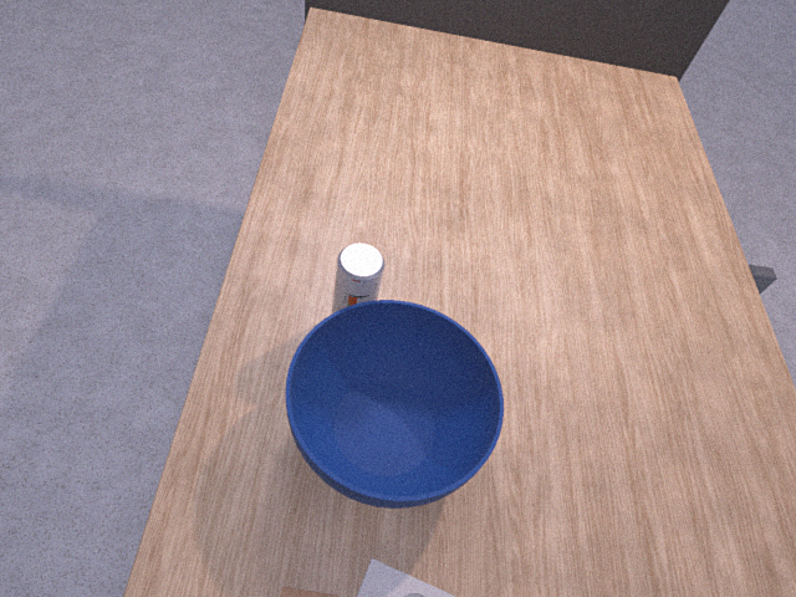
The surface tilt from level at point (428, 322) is 84 degrees.
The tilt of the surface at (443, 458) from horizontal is 40 degrees.
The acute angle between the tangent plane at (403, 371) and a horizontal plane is 36 degrees.
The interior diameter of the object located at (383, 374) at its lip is 21.6 centimetres.
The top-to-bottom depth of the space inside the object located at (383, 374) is 9.1 centimetres.
